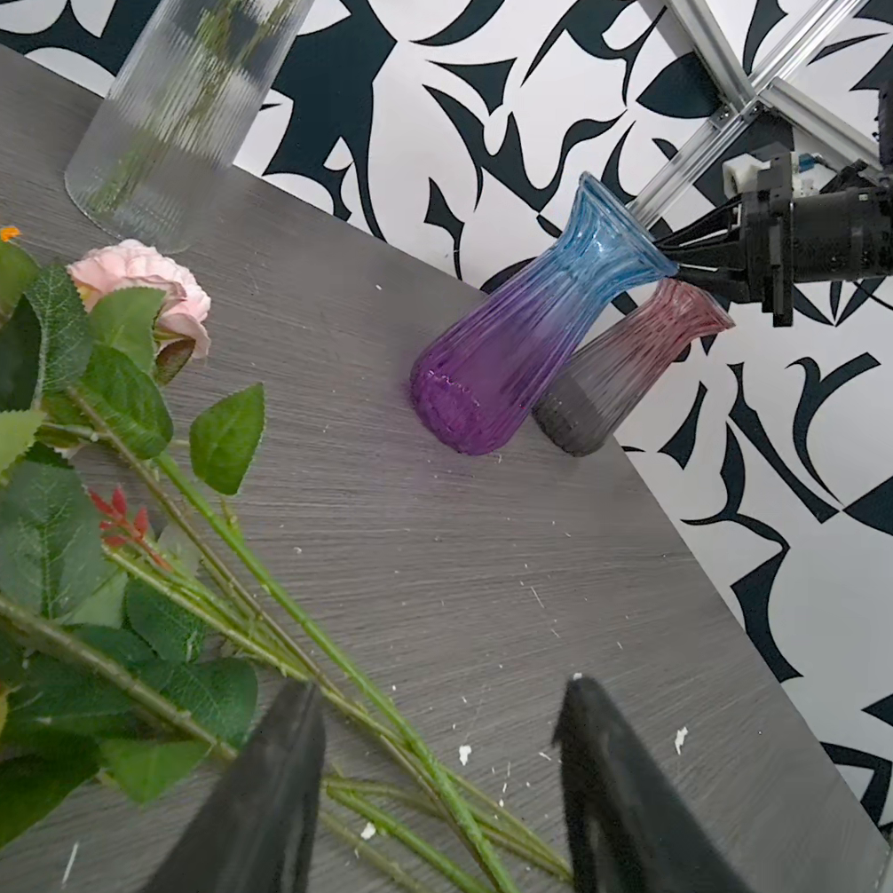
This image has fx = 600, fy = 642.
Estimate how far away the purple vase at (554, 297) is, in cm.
45.8
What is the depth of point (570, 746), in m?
0.09
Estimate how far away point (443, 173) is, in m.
0.75
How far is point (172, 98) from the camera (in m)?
0.36
